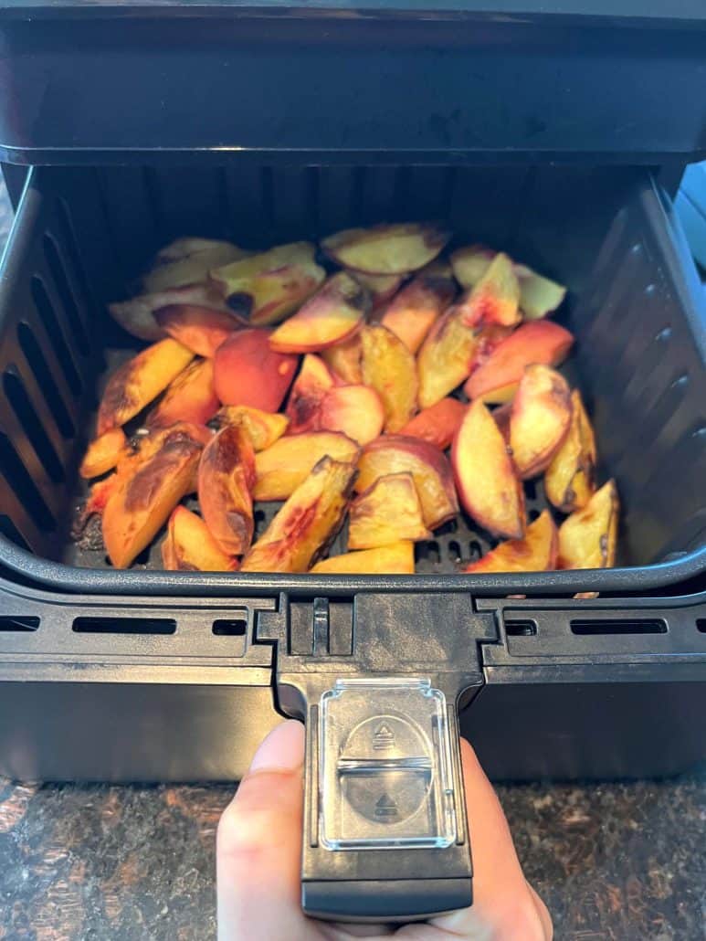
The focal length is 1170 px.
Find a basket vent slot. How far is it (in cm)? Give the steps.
Location: (56, 334)
Endpoints: (33, 276), (79, 395)
Size in pixels = sqrt((79 - 33)**2 + (395 - 276)**2) = 128 px
Physical size ~ 4.9 cm
Distance = focal length * physical size / size in pixels = 1170 * 4.9 / 128 = 44.8 cm
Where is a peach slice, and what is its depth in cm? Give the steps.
Location: (487, 474)
Endpoints: (468, 407), (507, 537)
Size in pixels = sqrt((507 - 468)**2 + (537 - 407)**2) = 136 px
Physical size ~ 5.2 cm
Distance = focal length * physical size / size in pixels = 1170 * 5.2 / 136 = 44.7 cm
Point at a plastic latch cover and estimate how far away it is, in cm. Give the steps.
Location: (384, 766)
Endpoints: (378, 678), (392, 847)
Size in pixels = sqrt((392 - 378)**2 + (847 - 678)**2) = 170 px
Physical size ~ 4.6 cm
Distance = focal length * physical size / size in pixels = 1170 * 4.6 / 170 = 31.7 cm
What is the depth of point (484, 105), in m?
0.409
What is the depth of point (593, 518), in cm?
44.3
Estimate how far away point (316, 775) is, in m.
0.313
